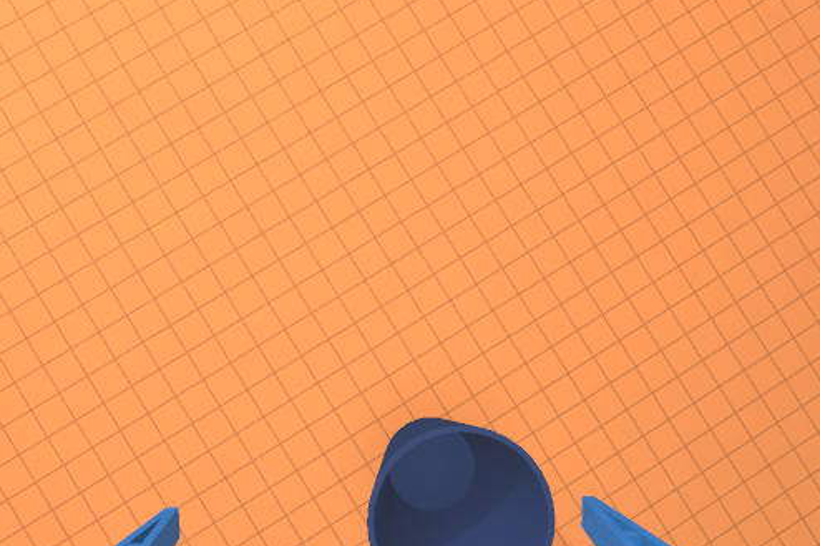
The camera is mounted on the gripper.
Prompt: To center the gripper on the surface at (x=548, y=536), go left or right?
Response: right

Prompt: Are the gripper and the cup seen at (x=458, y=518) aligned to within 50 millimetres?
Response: no

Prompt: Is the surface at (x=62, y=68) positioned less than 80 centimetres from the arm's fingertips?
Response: yes

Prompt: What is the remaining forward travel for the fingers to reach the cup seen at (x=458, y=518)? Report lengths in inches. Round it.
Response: 7 inches

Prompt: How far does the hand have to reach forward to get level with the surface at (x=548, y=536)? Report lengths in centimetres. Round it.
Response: 10 centimetres

